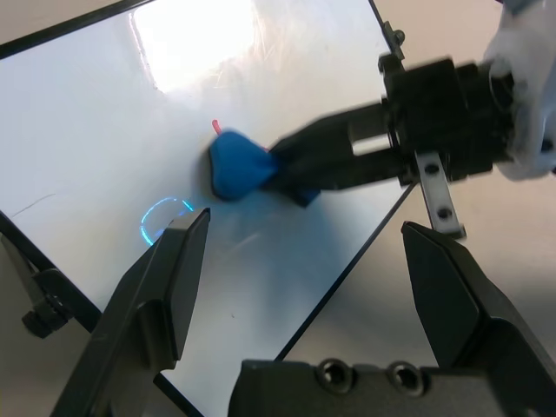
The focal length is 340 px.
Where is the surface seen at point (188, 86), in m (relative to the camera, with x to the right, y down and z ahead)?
(-0.051, -0.071, 0.197)

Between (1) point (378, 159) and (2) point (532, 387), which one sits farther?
(1) point (378, 159)

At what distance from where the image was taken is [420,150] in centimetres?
16.5

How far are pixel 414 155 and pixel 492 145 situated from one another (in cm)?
3.5

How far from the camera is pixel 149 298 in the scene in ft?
0.252

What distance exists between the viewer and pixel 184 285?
9.3cm

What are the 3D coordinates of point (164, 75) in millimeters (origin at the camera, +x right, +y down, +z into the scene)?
(-62, -74, 187)

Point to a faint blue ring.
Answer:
(166, 217)

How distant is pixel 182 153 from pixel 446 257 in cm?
14.8

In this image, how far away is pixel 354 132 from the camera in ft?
0.622

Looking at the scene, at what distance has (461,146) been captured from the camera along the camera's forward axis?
162 mm

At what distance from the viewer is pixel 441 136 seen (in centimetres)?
16.0

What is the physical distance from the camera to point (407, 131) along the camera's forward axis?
0.164m

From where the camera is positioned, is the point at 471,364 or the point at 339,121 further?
the point at 339,121

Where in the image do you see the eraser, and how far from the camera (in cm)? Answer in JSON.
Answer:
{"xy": [239, 166], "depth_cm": 19.7}

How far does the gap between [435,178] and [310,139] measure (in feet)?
0.235

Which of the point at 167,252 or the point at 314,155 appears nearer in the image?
the point at 167,252

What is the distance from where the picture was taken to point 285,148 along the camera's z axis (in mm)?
208

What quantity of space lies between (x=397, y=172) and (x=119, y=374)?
159mm
